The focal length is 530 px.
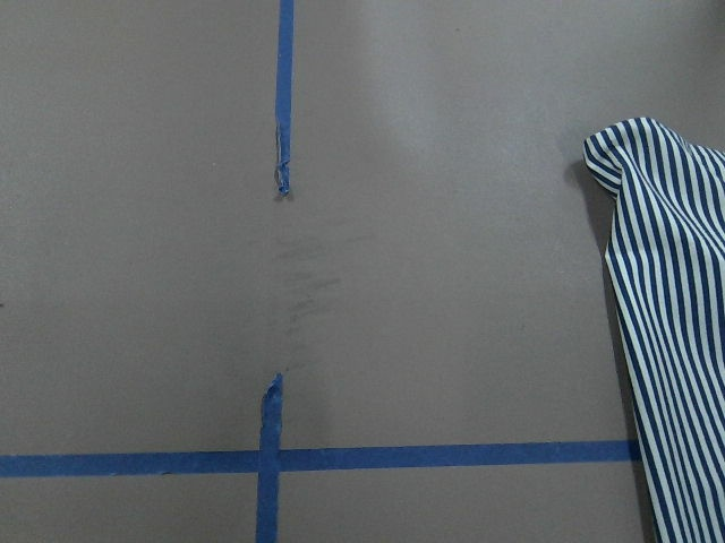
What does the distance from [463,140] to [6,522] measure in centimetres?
31.7

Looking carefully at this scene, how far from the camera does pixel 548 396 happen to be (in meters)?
0.275

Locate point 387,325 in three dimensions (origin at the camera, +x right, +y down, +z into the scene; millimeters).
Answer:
(13, 27, 285)

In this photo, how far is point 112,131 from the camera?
1.062ft

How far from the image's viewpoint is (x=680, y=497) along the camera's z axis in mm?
254

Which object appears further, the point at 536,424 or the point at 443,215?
the point at 443,215

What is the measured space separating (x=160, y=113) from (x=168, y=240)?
0.090 metres

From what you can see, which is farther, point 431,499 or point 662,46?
point 662,46

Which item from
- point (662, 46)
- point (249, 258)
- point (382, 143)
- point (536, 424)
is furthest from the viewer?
point (662, 46)

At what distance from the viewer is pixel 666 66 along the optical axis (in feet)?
1.222

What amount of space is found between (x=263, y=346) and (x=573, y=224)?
19.6 centimetres

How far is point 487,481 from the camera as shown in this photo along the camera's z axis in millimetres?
256

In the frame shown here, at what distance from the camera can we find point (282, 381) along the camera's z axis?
0.886 ft

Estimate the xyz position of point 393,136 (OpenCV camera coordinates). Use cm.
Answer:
(1.9, -8.8, 33.4)

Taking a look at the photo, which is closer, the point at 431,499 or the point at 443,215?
the point at 431,499

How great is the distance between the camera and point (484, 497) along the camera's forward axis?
25.4cm

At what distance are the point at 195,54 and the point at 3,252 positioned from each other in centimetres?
17.2

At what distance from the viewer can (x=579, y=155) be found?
0.337 metres

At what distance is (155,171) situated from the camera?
314 millimetres

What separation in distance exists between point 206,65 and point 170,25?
45 mm

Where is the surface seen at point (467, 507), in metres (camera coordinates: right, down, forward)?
(0.050, 0.111, 0.251)

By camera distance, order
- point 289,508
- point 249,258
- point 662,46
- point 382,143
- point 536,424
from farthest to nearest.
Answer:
1. point 662,46
2. point 382,143
3. point 249,258
4. point 536,424
5. point 289,508
